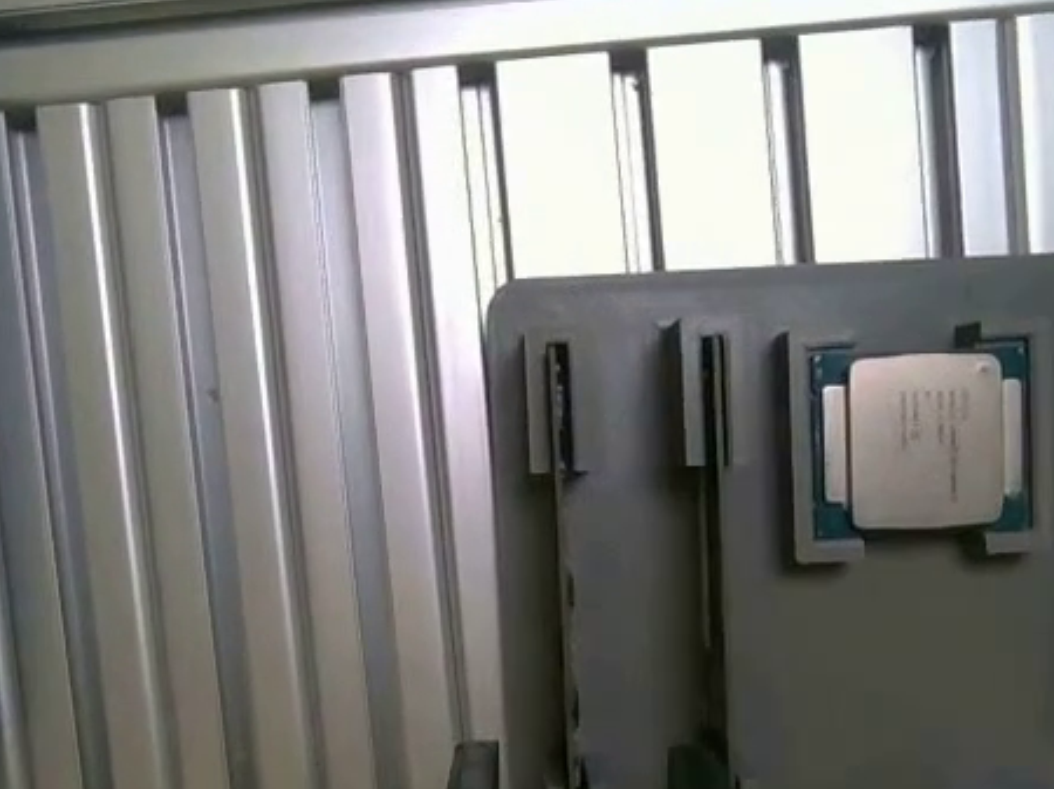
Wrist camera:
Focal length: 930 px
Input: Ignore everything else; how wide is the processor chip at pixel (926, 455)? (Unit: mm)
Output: 38
